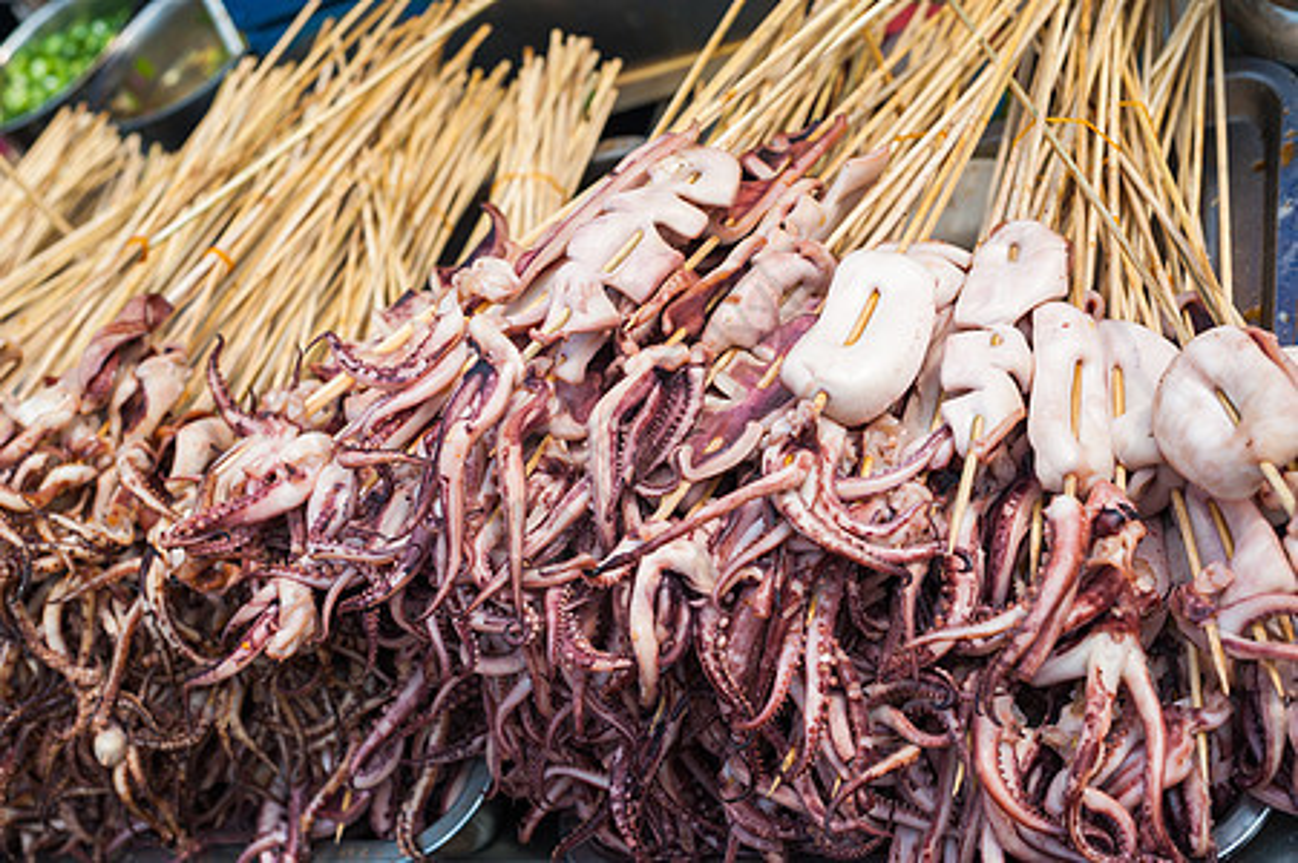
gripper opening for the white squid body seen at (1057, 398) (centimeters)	3
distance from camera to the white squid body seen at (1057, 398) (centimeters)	57
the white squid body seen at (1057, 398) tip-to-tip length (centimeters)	7
